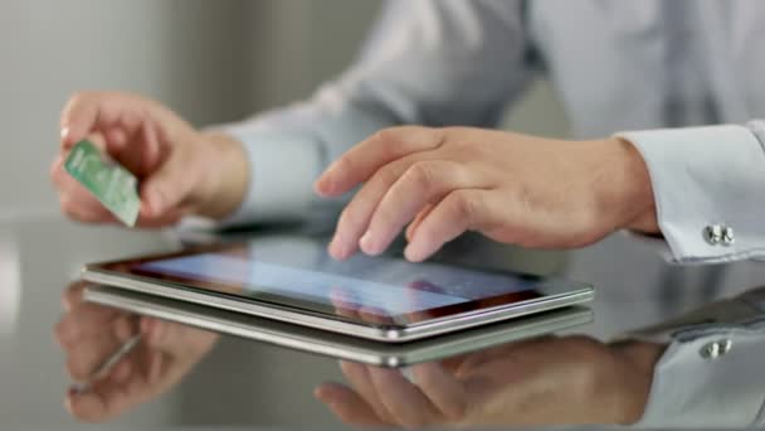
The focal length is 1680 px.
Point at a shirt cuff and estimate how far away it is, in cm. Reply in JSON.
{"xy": [276, 177], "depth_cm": 123.1}
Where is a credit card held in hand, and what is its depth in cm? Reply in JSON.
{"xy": [105, 180], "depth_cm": 97.1}
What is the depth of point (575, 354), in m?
0.729
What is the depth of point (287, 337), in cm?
74.9
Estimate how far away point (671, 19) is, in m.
1.315
